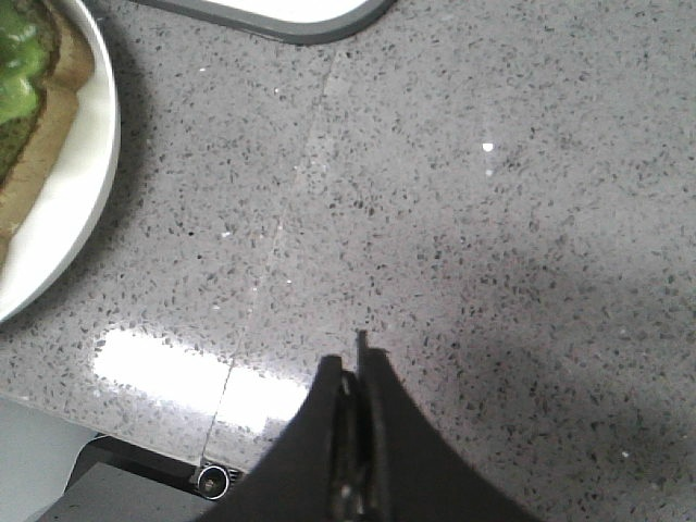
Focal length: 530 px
> Please verify whether the lens is less than 10 cm from point 600,497. True or false?
False.
> Find a plate. Give the pixel, then the depth in cm.
76,185, 22 cm
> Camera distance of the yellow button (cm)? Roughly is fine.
Not in this picture.
> From where this photo was taken, how far away is point 563,212 (cm)? Roughly is fine.
21
